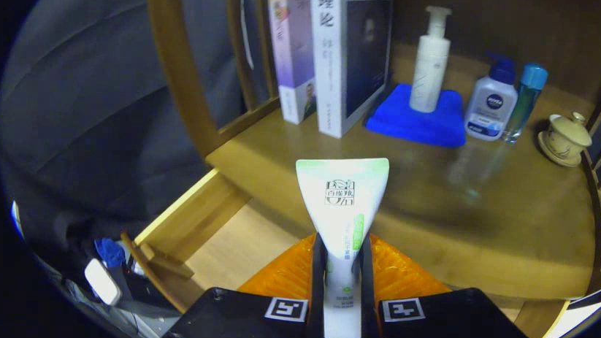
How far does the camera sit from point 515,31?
0.609 ft

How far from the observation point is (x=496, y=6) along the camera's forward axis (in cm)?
17.7

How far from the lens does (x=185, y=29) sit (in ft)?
0.654

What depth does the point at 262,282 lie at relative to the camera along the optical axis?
9.5 centimetres

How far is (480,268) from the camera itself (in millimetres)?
151

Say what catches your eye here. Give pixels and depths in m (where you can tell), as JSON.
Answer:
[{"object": "little cup", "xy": [564, 139]}, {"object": "pump bottle", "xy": [429, 63], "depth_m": 0.250}, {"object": "blue cloth", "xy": [418, 122], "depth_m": 0.278}]

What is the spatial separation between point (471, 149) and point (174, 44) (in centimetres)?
39.0

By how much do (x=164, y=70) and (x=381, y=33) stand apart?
0.281 m

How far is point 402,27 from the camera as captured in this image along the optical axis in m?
0.309

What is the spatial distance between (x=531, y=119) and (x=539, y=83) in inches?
5.71

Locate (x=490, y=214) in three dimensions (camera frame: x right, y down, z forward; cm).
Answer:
(18.9, 6.2, 18.5)

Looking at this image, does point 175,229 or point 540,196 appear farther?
point 175,229

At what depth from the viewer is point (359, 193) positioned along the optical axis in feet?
0.412

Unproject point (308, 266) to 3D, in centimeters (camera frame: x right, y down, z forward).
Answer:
(0.2, 5.5, 10.9)

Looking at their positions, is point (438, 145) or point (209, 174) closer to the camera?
point (438, 145)

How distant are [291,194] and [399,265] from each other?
16.6 cm

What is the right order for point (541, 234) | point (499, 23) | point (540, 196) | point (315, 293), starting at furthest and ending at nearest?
point (499, 23) → point (540, 196) → point (541, 234) → point (315, 293)

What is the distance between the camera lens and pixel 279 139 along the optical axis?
0.323 metres
